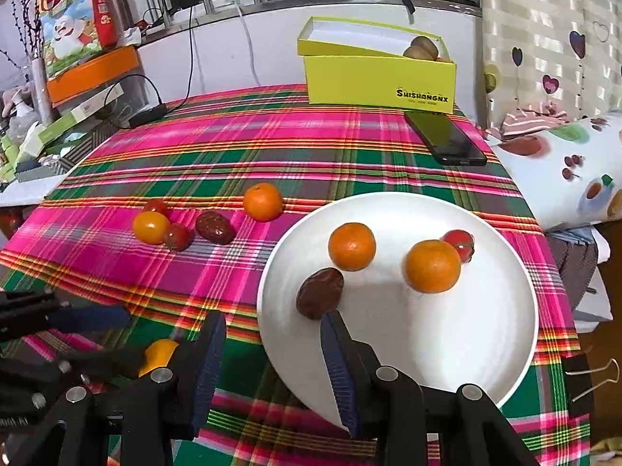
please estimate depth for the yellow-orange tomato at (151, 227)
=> Its depth is about 0.263 metres.
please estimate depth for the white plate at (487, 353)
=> Its depth is about 0.140 metres.
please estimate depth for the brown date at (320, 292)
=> Its depth is about 0.180 metres.
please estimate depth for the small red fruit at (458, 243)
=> Its depth is about 0.186 metres.
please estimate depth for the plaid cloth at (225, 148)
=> Its depth is about 0.412 metres.
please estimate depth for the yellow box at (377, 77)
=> Its depth is about 0.415 metres.
